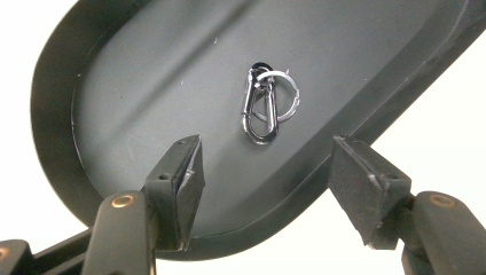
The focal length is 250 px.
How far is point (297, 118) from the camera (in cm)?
15.4
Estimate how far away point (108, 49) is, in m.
0.148
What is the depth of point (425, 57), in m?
0.159
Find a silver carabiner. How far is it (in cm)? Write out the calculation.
Position in the image: (256, 88)
Edge pixels: (260, 63), (260, 143)
Apparent size = 143 - 63 = 80 px
Actual size ≈ 4.9 cm
Depth = focal length · actual size / apparent size = 250 · 4.9 / 80 = 15.3 cm
